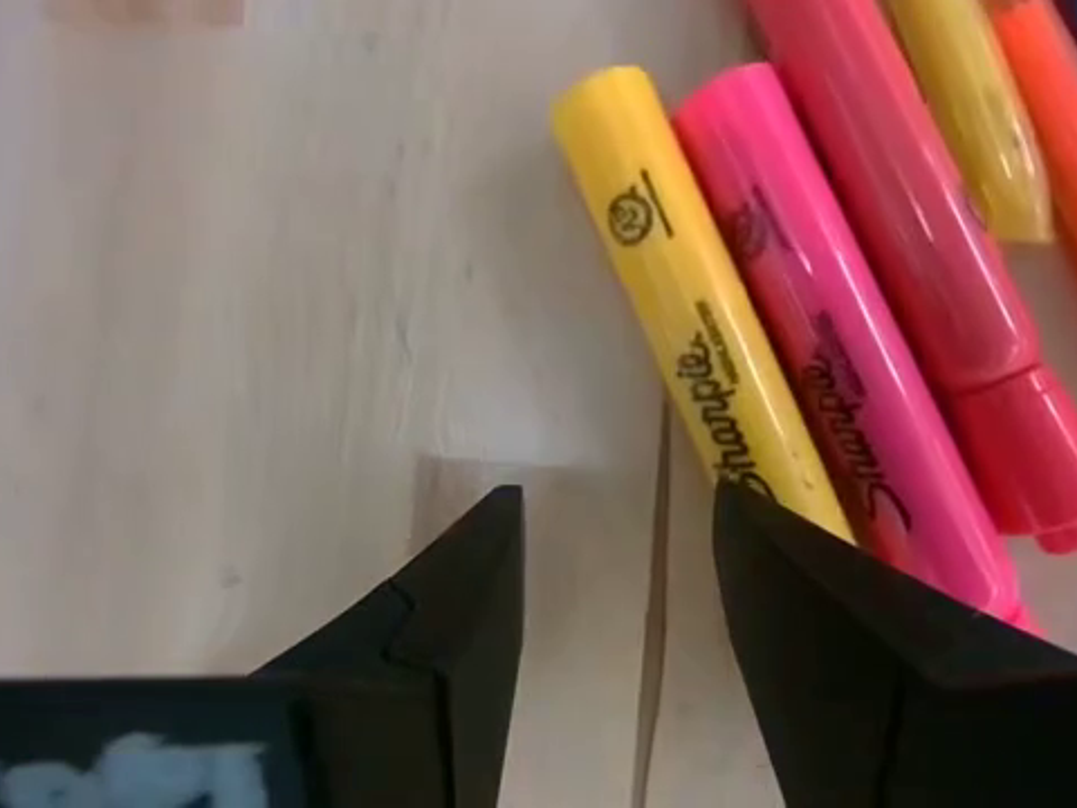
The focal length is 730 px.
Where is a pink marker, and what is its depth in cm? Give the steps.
Position in the image: (817, 369)
Endpoints: (795, 393), (902, 341)
Size in the image = sqrt((902 - 795)^2 + (393 - 341)^2) = 119 px
Real size ≈ 1.8 cm
Distance from the camera = focal length * real size / size in the image = 730 * 1.8 / 119 = 11.0 cm
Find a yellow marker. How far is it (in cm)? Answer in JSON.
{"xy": [698, 349], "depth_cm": 11.3}
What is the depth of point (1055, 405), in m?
0.11
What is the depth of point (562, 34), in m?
0.14
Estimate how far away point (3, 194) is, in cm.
14.5
